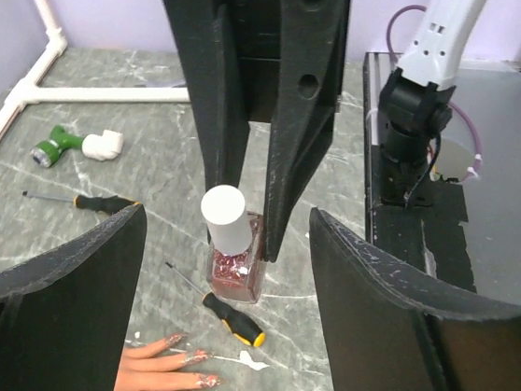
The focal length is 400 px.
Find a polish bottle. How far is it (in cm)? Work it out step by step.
Pixel: (234, 264)
Edges: (210, 246), (263, 242)
Apparent size = sqrt((263 - 210)^2 + (246 - 242)^2) = 53 px
Real size: about 2.3 cm
Depth = focal length * real size / apparent size = 400 * 2.3 / 53 = 17.4 cm
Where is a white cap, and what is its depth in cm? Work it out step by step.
Pixel: (223, 209)
Edges: (207, 224), (248, 216)
Apparent size = sqrt((248 - 207)^2 + (224 - 216)^2) = 42 px
Real size: about 1.5 cm
Depth = focal length * real size / apparent size = 400 * 1.5 / 42 = 14.3 cm
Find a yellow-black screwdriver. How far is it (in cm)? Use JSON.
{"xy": [240, 325], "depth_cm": 43.7}
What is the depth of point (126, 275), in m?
0.126
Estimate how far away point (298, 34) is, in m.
0.150
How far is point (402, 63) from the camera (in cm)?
50.2
